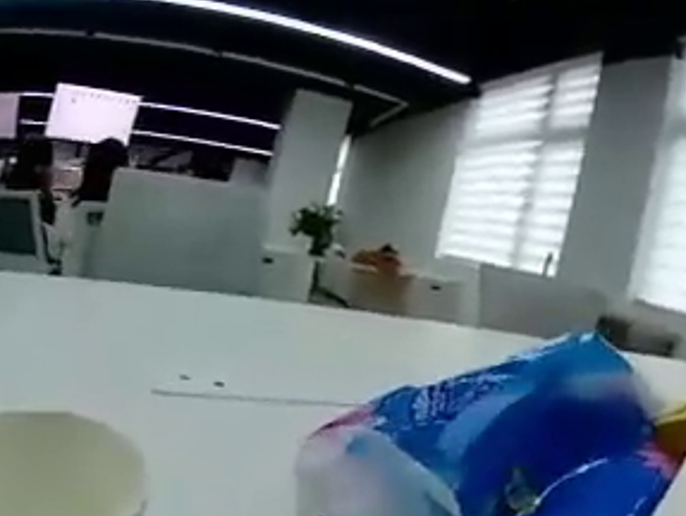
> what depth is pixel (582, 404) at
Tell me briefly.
Roughly 0.16 m from the viewpoint.
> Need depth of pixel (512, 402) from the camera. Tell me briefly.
Roughly 0.15 m from the viewpoint.
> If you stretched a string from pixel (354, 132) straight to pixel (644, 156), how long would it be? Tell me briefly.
Around 4.38 m.
